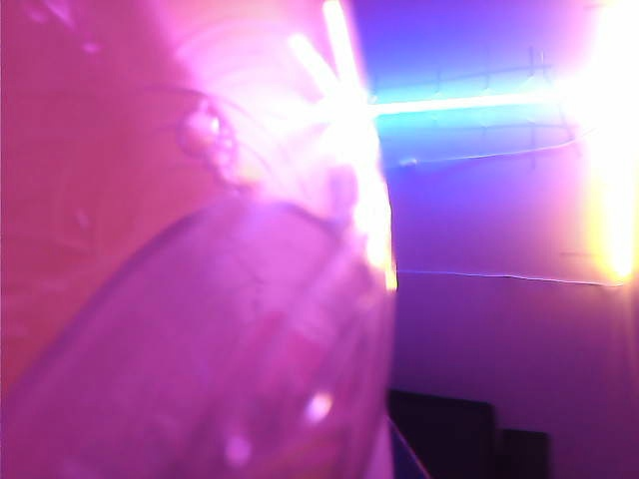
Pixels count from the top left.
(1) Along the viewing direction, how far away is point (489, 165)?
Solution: 1.63 metres
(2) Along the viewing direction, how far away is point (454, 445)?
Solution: 1.47 metres
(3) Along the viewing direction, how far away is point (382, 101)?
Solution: 1.71 metres
